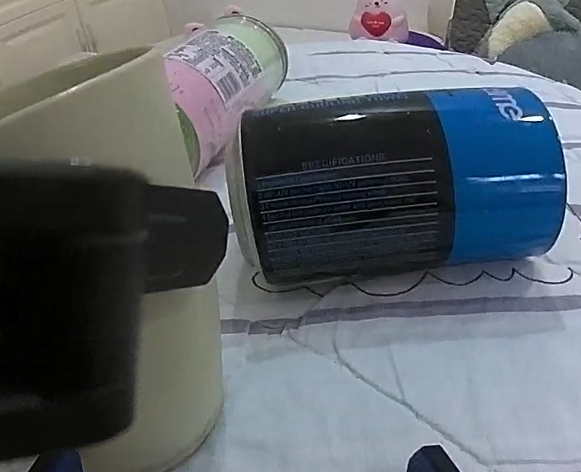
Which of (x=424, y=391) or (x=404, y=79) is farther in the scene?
(x=404, y=79)

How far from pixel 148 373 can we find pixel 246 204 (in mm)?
66

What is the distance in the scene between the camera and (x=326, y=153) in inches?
5.93

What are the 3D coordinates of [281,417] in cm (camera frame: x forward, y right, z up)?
(13.3, -0.2, -5.1)

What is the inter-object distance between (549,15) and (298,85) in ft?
2.150

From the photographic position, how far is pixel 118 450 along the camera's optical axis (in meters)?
0.108

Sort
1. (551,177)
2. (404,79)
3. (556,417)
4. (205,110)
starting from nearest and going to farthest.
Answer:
(556,417) → (551,177) → (205,110) → (404,79)

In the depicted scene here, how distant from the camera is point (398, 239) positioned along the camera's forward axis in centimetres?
15.6

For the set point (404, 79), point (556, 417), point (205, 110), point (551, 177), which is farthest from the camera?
point (404, 79)

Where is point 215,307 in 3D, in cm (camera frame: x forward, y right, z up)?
(12.3, -1.9, -1.8)

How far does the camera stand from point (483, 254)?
16.1cm

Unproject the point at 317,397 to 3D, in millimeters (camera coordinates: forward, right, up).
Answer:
(138, 8, -47)

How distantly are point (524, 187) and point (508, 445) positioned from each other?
0.259 ft

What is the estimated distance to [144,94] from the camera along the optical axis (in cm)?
8.4

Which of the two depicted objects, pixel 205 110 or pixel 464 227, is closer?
pixel 464 227

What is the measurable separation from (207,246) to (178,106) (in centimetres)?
14.6

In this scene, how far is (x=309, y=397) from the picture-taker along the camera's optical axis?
0.138 m

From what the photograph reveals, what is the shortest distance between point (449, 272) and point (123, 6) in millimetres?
2064

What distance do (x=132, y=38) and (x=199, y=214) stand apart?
6.951ft

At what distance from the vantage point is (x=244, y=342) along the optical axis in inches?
6.28

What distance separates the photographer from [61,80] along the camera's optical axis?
0.122m

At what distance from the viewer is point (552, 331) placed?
0.487 feet
